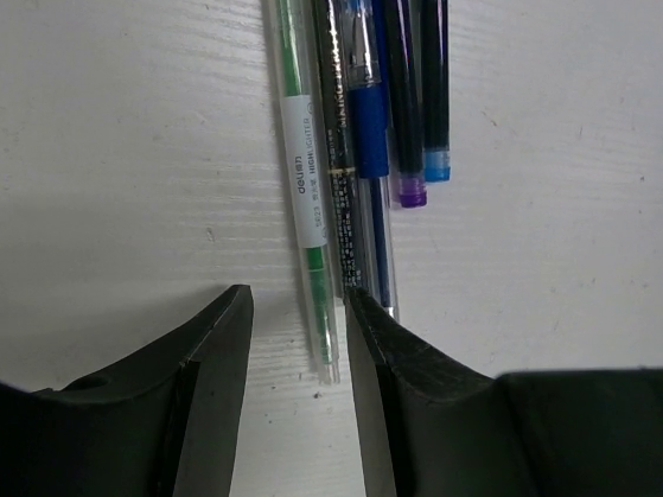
Estimate how far from the lens the surface at (390, 212) is.
(1) 17 cm (2) 37 cm
(1)
Check: the surface at (308, 304) nearer than 9 cm to camera?
(1) No (2) Yes
(1)
Between the surface at (413, 369) and the surface at (635, 290), which is at greater depth?
(1) the surface at (413, 369) (2) the surface at (635, 290)
(2)
Depth estimate for the surface at (166, 27), please.
(1) 53 cm (2) 106 cm (3) 26 cm (4) 13 cm
(4)
Is the distance from the camera to the surface at (544, 409) smaller than the distance from the camera to the surface at (174, 103)?
(1) Yes (2) No
(1)
what's the real distance the surface at (413, 369) to the surface at (308, 304)
(1) 8 cm (2) 16 cm
(1)
If you stretched a string from the surface at (390, 212) straight to the surface at (174, 103), how long would it be?
(1) 8 cm (2) 4 cm
(1)
